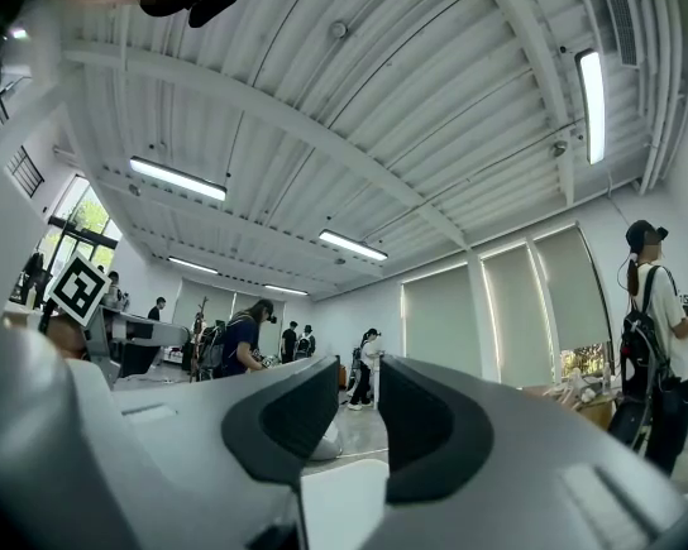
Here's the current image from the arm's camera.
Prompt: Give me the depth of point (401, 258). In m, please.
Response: around 3.83 meters

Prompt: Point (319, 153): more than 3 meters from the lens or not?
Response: no

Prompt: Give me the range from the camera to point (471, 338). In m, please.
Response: around 2.70 meters

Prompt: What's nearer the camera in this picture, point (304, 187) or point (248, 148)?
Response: point (248, 148)

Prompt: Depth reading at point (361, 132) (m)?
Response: around 1.47 meters

